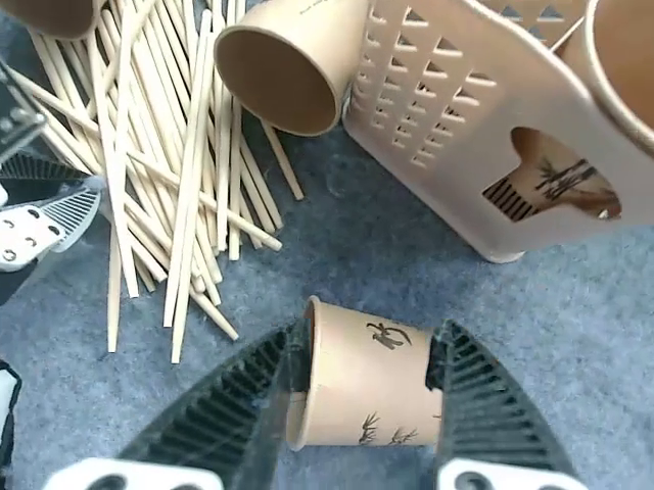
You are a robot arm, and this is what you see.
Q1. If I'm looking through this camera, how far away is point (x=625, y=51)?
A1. 17.5 cm

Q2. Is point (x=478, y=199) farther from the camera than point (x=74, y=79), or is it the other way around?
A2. point (x=74, y=79)

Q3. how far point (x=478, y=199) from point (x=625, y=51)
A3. 8.6 cm

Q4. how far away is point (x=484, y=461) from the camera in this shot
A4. 7.8 cm

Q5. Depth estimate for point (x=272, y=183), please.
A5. 27.8 cm

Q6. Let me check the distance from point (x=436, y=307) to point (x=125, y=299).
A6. 17.9 cm

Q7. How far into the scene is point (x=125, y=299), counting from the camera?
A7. 26.1 cm

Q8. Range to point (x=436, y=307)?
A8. 27.4 cm

